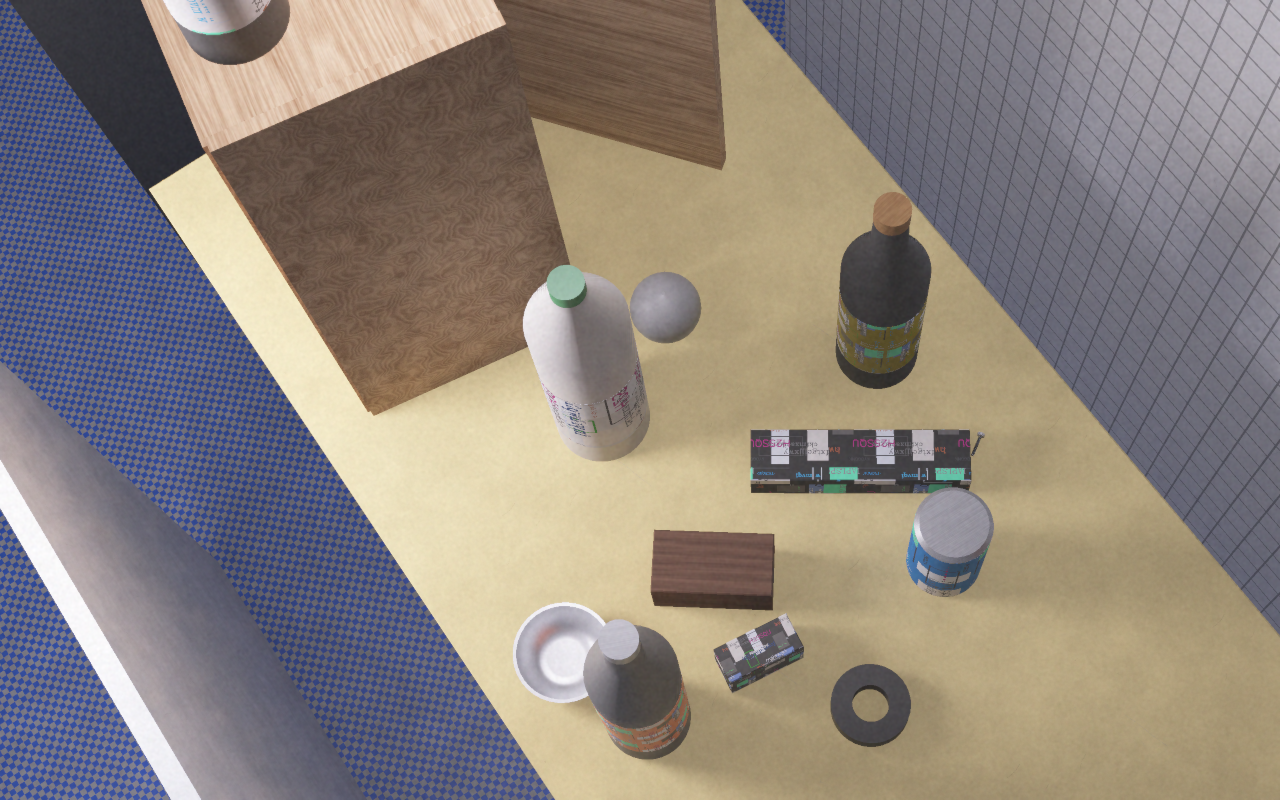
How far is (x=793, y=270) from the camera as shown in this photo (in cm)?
178.2

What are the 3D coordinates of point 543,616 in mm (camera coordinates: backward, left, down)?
(-1663, 86, 192)

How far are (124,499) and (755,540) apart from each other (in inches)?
35.59

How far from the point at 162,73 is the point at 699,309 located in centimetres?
73.2

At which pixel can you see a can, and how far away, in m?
(949, 541), 1.554 m

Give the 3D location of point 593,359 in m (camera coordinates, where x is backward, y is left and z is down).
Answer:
(-1.507, 0.037, -0.033)

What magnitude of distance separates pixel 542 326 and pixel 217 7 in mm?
392

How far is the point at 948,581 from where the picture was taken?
1607mm

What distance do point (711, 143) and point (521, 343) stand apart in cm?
26.2

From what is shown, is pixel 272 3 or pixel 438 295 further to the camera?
pixel 438 295

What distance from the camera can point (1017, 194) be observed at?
2.088 m

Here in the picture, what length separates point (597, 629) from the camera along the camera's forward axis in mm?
1660

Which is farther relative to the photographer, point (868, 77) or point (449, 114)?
point (868, 77)

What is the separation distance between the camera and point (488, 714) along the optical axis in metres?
2.617

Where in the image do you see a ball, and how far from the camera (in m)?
[665,307], 1.709 m

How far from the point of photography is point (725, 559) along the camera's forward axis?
1634 mm

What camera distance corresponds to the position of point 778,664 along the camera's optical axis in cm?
162.8

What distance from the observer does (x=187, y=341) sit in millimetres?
2849

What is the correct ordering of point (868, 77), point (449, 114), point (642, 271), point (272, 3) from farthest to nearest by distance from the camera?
point (868, 77)
point (642, 271)
point (449, 114)
point (272, 3)
